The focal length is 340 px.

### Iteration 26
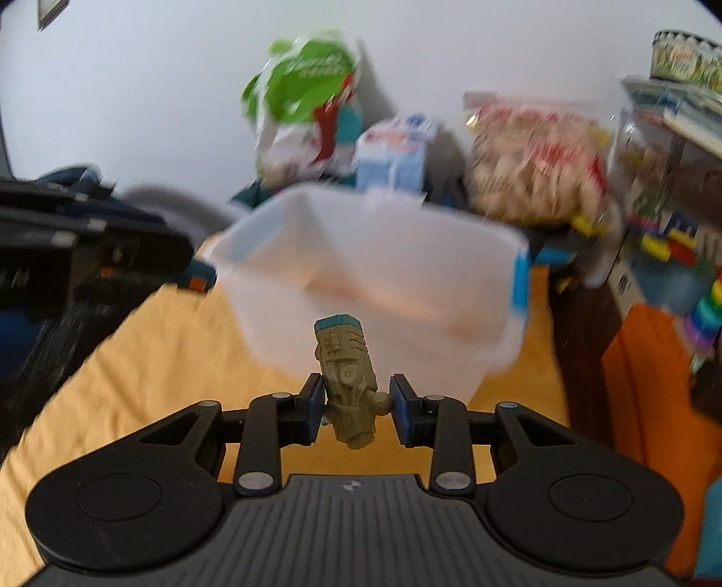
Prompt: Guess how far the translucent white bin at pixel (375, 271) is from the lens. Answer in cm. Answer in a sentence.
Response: The range from the camera to the translucent white bin at pixel (375, 271) is 39.1 cm.

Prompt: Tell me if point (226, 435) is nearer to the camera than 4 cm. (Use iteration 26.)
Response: No


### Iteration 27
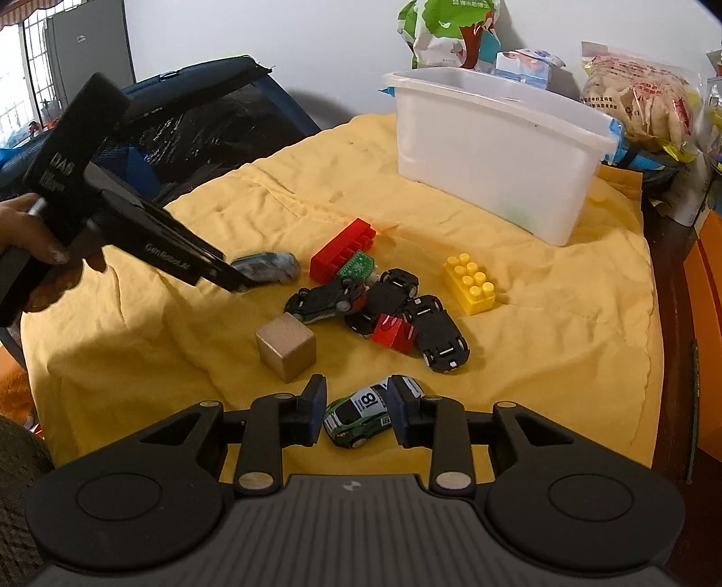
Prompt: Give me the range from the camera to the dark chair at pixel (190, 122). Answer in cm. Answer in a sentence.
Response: From where the picture was taken, the dark chair at pixel (190, 122) is about 77.2 cm away.


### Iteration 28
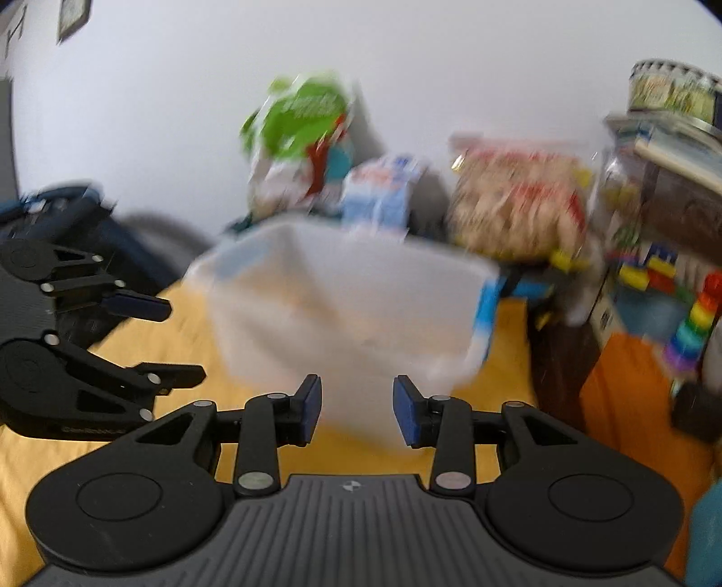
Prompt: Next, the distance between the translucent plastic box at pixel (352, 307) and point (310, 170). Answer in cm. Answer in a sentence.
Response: The straight-line distance between the translucent plastic box at pixel (352, 307) and point (310, 170) is 24.0 cm.

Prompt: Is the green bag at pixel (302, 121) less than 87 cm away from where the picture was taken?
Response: Yes

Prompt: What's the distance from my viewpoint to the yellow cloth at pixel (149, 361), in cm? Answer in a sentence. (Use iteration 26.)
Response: Looking through the camera, the yellow cloth at pixel (149, 361) is about 32.8 cm away.

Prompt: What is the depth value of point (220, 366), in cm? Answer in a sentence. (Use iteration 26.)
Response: The estimated depth of point (220, 366) from the camera is 33.2 cm.

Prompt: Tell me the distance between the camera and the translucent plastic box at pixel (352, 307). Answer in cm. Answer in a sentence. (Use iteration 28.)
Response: The camera is separated from the translucent plastic box at pixel (352, 307) by 41.0 cm.

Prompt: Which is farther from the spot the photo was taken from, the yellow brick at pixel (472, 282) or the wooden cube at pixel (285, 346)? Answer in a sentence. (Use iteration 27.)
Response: Checking the yellow brick at pixel (472, 282) against the wooden cube at pixel (285, 346), the farther from the camera turns out to be the yellow brick.

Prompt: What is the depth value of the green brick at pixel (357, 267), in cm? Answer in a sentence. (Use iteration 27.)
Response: From where the picture was taken, the green brick at pixel (357, 267) is about 25.7 cm away.

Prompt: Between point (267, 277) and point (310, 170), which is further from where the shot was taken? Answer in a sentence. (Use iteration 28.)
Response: In terms of distance to the camera, between point (310, 170) and point (267, 277) the larger belongs to point (310, 170).

